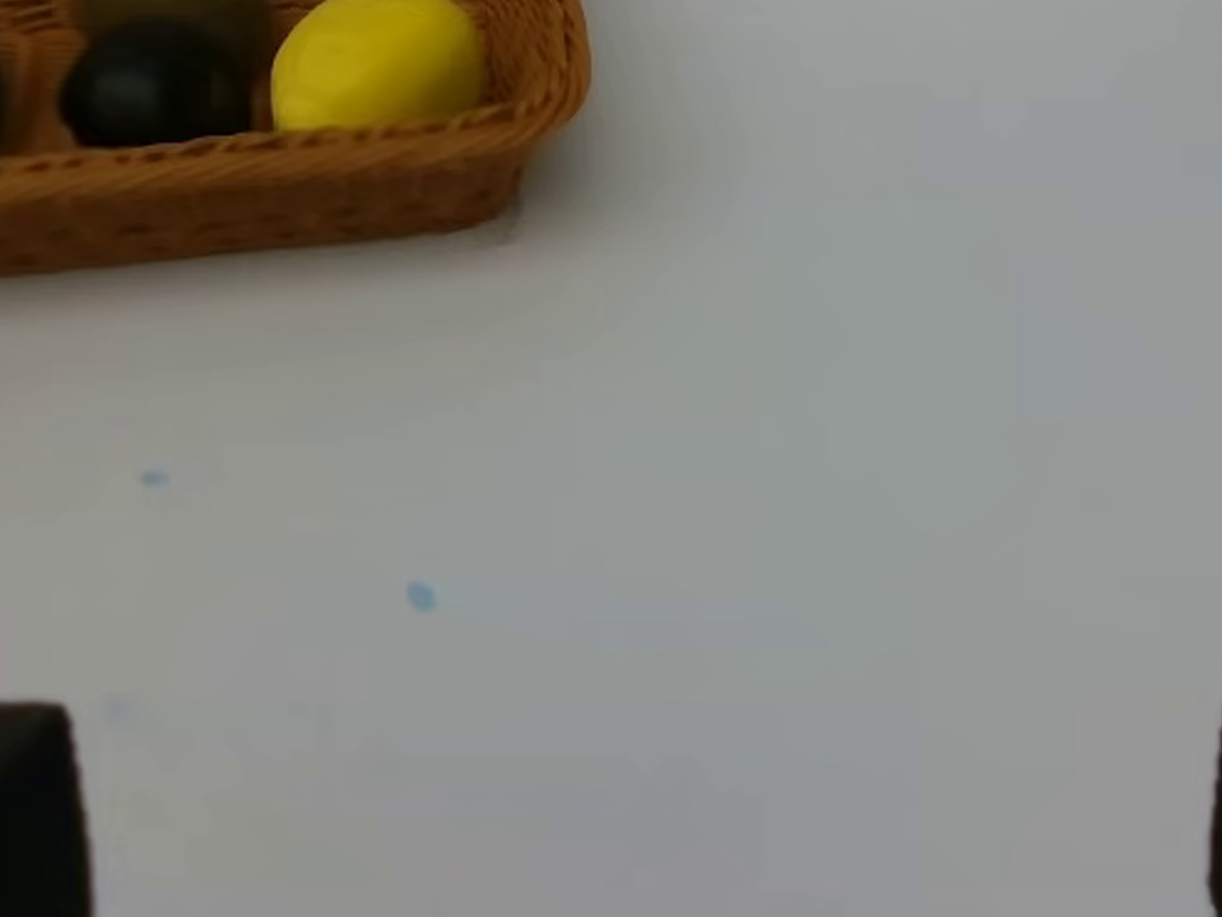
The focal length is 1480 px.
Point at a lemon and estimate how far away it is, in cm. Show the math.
Position in the image: (383, 55)
Opposite edges: (277, 59), (482, 50)
Apparent size = sqrt((482 - 277)^2 + (59 - 50)^2) = 205 px
True size: about 7.3 cm
Distance from the camera = focal length * true size / apparent size = 1480 * 7.3 / 205 = 52.7 cm
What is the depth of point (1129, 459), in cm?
47.4
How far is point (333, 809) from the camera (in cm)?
40.5
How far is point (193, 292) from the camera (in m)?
0.545
